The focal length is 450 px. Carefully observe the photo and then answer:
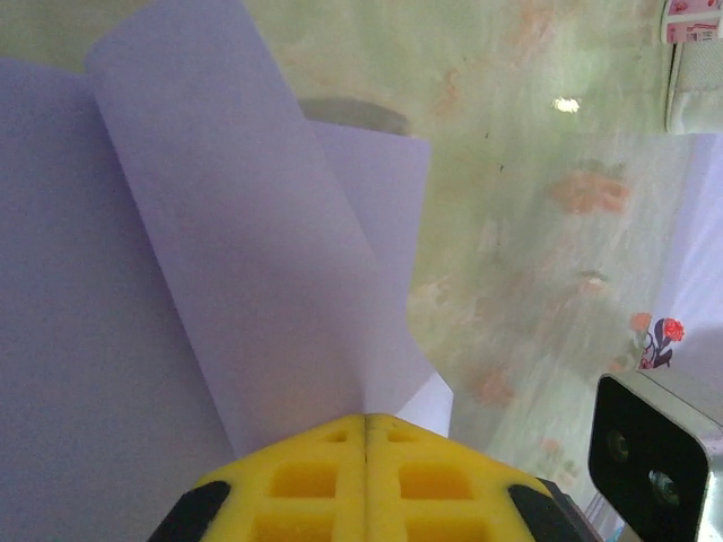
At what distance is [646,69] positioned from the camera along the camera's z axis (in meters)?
0.281

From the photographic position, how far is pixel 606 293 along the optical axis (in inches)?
12.79

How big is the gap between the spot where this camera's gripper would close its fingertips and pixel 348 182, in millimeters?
49

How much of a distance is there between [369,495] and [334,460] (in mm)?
11

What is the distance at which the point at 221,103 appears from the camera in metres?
0.066

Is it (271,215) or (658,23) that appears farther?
(658,23)

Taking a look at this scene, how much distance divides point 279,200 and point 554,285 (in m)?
0.190

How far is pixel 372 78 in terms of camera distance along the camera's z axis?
0.320 ft

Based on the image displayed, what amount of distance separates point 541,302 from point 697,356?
0.520 metres

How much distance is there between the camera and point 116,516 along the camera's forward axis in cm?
7.4

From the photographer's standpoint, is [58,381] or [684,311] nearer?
[58,381]

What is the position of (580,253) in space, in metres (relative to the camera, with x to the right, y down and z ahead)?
(0.124, -0.010, 0.251)

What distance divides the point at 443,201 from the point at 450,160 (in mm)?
12

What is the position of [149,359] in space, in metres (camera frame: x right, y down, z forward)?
(-0.035, 0.015, 0.073)

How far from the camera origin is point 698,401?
119 millimetres

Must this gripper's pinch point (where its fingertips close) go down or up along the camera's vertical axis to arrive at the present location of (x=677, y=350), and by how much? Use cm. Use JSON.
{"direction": "down", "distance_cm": 7.9}

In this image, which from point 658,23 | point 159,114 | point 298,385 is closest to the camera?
point 159,114

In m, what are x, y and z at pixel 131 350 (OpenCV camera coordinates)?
(-0.036, 0.013, 0.070)

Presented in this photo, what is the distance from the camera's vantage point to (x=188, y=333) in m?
0.074

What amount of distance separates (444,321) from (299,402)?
73 mm

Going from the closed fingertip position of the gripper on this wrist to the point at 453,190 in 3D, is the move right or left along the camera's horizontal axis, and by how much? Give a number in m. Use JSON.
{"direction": "right", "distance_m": 0.026}

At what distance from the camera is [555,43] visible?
0.548ft

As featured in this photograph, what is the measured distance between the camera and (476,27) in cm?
12.4

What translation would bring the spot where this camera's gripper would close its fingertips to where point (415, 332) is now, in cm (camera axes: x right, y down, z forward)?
(1.5, -1.1, 3.8)

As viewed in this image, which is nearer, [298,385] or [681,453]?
[298,385]

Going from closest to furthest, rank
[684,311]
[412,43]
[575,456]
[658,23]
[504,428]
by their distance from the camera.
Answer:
1. [412,43]
2. [504,428]
3. [658,23]
4. [575,456]
5. [684,311]

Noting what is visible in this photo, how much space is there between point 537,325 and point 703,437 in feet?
0.365
